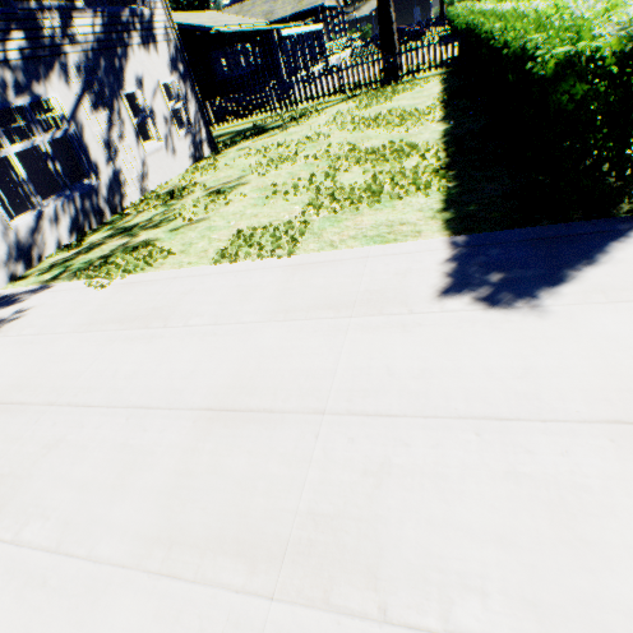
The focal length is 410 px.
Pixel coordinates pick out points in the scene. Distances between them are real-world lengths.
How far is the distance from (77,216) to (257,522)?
9372mm

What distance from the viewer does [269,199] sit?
817cm

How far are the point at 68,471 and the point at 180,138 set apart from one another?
12.7m

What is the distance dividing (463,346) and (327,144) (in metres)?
9.33

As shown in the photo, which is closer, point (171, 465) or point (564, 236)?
point (171, 465)

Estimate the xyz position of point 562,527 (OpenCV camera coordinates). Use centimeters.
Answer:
(121, 105, 206)

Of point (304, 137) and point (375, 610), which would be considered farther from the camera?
point (304, 137)

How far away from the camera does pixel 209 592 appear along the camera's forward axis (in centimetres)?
213

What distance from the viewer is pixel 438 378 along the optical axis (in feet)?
10.1

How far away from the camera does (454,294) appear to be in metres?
3.95

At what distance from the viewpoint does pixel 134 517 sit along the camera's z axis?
2.63 m

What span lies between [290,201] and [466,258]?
4.21 meters

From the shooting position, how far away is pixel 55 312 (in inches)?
232

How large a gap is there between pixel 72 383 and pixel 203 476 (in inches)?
90.3

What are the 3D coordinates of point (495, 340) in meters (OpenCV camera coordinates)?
(1.41, 0.19, 3.30)

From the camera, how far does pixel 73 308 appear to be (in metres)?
5.86

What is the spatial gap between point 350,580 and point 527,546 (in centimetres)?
88

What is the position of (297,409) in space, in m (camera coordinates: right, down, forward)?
(-0.15, 0.72, 3.14)

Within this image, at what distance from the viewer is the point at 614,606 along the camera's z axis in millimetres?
1764

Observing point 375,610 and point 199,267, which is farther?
point 199,267

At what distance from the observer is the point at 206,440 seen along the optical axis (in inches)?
121

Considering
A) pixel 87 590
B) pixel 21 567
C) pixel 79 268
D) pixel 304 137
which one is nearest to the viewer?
pixel 87 590

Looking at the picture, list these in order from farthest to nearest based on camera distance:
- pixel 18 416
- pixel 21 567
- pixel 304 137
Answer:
pixel 304 137
pixel 18 416
pixel 21 567
